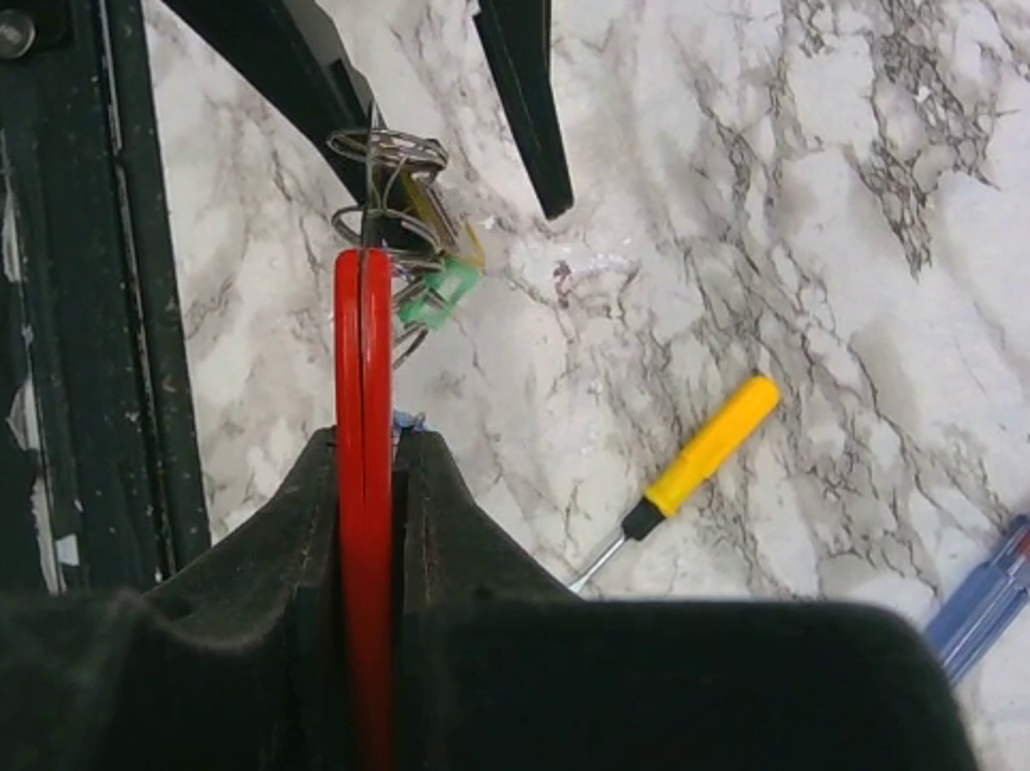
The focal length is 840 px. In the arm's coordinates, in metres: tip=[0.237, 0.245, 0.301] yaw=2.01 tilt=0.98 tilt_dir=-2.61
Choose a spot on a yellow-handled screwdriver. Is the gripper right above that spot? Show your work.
Yellow-handled screwdriver: at (751, 404)
Where the gripper would land: (495, 438)
Gap right in the image: about 0.124 m
Gap up in the image: about 0.014 m
Image right, in the arm's axes = (cos(yaw), sin(yaw)) = (cos(2.01), sin(2.01)) = (-0.425, 0.905)
Image up, in the arm's axes = (-sin(yaw), cos(yaw)) = (-0.905, -0.425)
Move = gap right * image right + gap up * image up = 0.124 * (-0.425, 0.905) + 0.014 * (-0.905, -0.425) = (-0.065, 0.106) m
Goal = tip + move = (0.237, 0.245) + (-0.065, 0.106) = (0.172, 0.351) m
Length of the move = sqrt((-0.065)^2 + 0.106^2) = 0.124 m
Lined up (within 0.02 m)? 0.124 >= 0.02, so no
